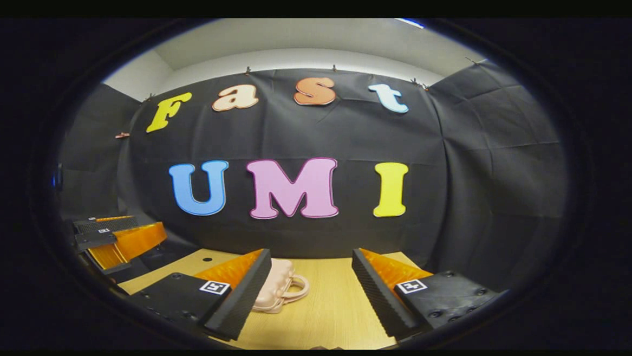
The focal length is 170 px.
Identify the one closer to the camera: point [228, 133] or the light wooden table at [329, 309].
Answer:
the light wooden table at [329, 309]
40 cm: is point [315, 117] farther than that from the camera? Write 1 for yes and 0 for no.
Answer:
1
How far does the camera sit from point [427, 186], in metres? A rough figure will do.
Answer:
0.69 m
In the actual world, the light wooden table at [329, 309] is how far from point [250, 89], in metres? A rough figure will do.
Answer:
1.08 m
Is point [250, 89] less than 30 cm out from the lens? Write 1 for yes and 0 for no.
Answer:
0
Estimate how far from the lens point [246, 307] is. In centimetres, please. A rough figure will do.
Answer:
6 cm
